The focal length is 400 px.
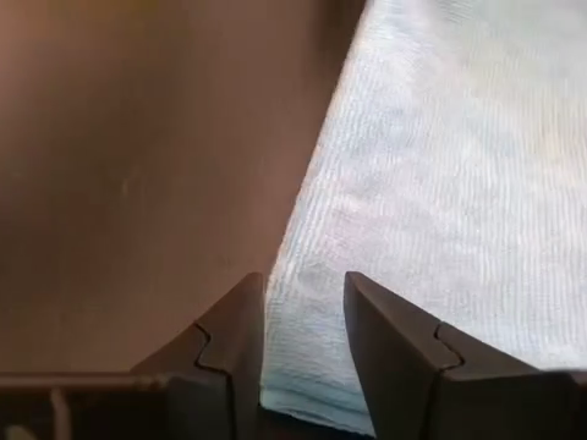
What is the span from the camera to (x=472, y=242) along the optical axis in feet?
0.450

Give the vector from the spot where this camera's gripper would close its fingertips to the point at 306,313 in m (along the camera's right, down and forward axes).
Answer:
(0.000, 0.008, 0.007)

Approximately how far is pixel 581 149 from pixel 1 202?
227mm

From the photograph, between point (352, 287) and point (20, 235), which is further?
point (20, 235)

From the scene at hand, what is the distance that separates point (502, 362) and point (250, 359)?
0.044 m

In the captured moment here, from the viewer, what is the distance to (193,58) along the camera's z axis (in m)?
0.187

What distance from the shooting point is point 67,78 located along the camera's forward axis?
17.7 cm

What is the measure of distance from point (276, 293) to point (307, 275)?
0.011 meters

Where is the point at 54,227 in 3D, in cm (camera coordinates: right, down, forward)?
(-8.9, 0.3, 14.1)

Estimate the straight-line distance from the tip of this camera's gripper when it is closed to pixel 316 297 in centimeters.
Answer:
1.1

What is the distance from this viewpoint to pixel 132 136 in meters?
0.163

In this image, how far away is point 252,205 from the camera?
0.151 metres

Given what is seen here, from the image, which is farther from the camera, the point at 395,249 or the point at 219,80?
the point at 219,80

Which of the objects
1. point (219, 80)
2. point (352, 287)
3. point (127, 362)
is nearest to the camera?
point (352, 287)

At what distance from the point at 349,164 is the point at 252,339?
78mm

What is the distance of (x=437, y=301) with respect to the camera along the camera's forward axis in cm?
12.8

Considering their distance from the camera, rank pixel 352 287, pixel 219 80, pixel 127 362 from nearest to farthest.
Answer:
pixel 352 287 < pixel 127 362 < pixel 219 80

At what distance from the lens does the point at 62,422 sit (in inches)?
1.38

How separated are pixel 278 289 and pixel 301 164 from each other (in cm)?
6.1

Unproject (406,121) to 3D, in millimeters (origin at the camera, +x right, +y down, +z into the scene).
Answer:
(42, -37, 150)

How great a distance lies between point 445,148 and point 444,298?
0.187ft

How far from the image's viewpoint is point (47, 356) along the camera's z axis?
0.395 ft

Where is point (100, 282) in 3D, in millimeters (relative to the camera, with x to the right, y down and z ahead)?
(-67, 22, 133)

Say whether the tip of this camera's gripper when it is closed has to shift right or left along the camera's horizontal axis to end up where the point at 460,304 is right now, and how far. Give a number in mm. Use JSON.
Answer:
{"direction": "right", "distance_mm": 49}

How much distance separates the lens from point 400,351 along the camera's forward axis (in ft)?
0.236

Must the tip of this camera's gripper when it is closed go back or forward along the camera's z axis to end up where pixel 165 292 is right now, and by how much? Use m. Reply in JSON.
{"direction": "forward", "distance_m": 0.023}

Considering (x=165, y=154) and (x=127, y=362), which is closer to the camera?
(x=127, y=362)
